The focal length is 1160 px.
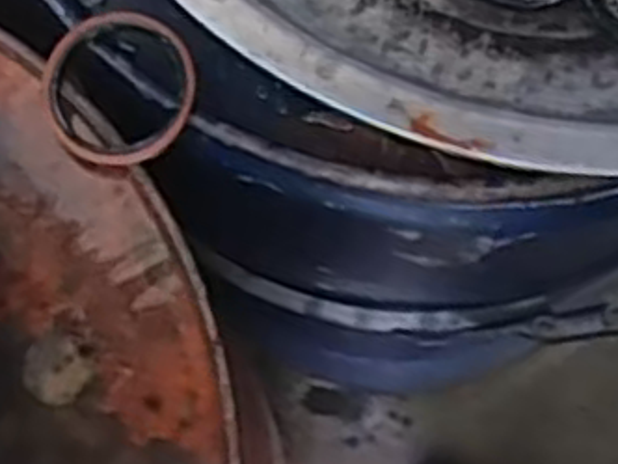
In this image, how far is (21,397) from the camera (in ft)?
1.830

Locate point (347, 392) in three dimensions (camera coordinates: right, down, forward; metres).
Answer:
(0.044, 0.185, 1.381)

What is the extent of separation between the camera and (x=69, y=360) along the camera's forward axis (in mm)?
559

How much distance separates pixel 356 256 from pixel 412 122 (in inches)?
14.20

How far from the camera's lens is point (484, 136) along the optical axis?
0.436 m

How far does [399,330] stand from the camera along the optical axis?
2.788 ft

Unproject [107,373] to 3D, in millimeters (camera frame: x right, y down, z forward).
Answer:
(-97, 67, 560)

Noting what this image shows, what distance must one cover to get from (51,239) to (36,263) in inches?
0.55

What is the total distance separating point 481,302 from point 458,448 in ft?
1.958

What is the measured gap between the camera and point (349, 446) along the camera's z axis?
1377mm

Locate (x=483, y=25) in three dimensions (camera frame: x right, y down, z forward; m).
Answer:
(0.090, -0.107, 0.599)

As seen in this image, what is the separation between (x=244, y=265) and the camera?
2.804 feet

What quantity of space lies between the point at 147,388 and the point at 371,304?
310 millimetres

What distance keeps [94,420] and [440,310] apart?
0.336 meters

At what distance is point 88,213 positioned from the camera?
573 mm

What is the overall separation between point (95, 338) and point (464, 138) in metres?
0.223

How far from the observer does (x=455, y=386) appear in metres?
1.379

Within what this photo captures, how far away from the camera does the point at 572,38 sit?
0.595 meters
